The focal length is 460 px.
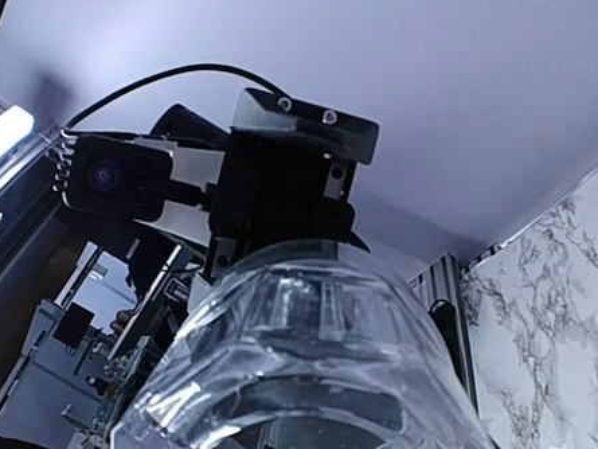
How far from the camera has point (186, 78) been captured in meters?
0.689

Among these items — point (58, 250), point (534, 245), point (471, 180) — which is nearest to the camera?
point (534, 245)

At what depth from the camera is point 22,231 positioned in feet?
15.175

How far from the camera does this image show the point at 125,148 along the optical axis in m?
0.209

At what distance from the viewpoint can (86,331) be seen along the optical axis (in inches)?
130.56

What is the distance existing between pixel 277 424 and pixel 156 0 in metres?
0.684

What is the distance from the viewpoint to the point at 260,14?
23.91 inches

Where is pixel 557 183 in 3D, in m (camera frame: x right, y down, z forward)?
(0.430, -0.069, 0.690)

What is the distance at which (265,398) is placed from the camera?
0.213ft

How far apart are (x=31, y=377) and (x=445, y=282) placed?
3398 millimetres

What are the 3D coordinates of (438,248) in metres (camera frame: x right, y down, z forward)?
(0.259, 0.043, 0.833)

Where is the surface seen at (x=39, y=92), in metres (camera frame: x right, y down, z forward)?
(-0.474, -0.245, 0.736)

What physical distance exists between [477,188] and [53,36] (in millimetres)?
760

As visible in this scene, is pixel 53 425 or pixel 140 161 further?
pixel 53 425

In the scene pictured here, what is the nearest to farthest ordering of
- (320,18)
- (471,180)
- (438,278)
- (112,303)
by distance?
(320,18) → (471,180) → (438,278) → (112,303)

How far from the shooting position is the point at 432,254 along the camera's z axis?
0.844 meters

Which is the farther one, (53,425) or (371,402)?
(53,425)

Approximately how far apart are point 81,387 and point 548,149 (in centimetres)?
354.5

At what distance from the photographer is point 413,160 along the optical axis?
72.3cm

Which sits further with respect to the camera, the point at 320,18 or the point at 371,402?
the point at 320,18

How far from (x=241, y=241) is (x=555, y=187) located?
663 millimetres

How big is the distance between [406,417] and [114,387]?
361.6 cm

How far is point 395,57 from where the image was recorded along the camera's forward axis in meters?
0.622
